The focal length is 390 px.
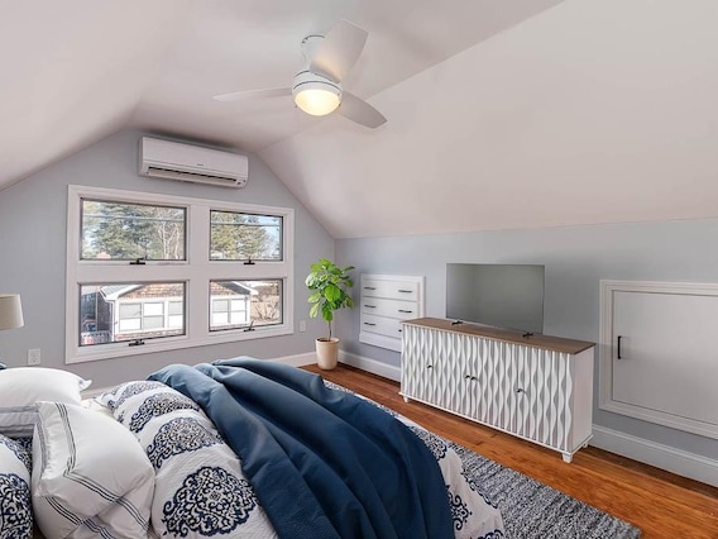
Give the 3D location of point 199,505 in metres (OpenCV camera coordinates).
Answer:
(-0.41, 0.61, 1.03)

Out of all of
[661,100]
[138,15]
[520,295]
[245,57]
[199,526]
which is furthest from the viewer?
[520,295]

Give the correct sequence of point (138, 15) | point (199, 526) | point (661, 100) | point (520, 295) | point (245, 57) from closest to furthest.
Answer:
point (199, 526) → point (138, 15) → point (661, 100) → point (245, 57) → point (520, 295)

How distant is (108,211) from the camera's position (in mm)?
3631

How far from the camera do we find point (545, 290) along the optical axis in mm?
3141

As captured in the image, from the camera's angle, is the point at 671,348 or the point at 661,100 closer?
the point at 661,100

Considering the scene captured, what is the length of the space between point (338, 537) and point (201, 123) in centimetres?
341

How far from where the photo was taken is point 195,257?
4029mm

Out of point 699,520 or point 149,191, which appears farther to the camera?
point 149,191

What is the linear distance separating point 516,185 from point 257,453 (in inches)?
101

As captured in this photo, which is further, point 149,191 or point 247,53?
point 149,191

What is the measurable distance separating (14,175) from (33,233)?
57 centimetres

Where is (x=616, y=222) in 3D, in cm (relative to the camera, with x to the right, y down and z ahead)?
(181, -33, 276)

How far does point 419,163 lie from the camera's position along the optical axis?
325 centimetres

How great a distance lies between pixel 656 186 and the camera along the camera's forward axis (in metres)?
2.40

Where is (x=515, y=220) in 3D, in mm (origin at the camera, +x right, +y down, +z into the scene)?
(1306, -407, 3286)

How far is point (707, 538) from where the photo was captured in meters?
1.88

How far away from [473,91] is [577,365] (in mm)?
1897

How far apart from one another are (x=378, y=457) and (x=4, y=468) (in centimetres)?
100

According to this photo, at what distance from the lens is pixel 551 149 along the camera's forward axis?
255 cm

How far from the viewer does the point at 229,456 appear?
4.08 ft

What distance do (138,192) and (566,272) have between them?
377 centimetres

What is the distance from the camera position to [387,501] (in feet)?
3.92
